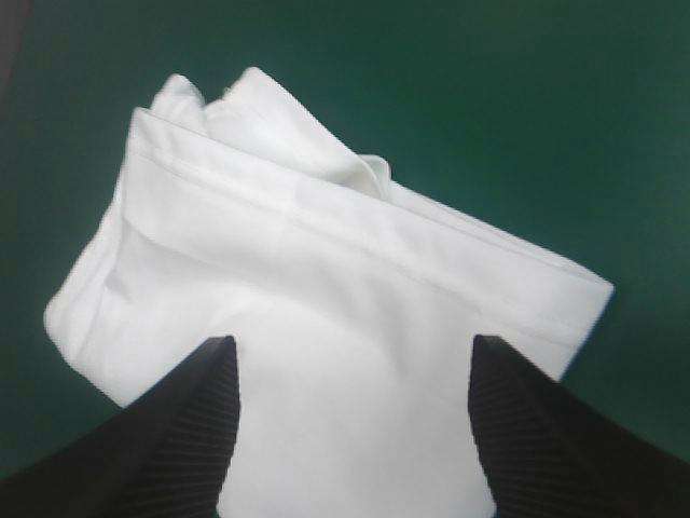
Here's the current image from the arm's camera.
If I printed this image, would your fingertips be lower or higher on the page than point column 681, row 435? Higher
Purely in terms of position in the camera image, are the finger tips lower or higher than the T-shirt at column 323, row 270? Lower
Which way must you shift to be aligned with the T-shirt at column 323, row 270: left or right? Left
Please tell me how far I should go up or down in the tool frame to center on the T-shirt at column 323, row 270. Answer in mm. 33 millimeters down
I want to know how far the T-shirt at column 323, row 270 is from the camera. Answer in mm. Approximately 254 millimeters
